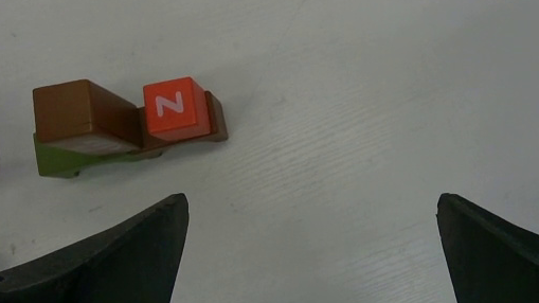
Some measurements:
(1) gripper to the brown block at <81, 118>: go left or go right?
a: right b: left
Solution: b
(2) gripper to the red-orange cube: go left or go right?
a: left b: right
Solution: a
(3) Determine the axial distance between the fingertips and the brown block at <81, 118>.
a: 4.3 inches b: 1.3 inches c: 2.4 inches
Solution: c
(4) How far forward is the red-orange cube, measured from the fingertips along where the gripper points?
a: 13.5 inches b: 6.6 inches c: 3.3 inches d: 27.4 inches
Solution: c
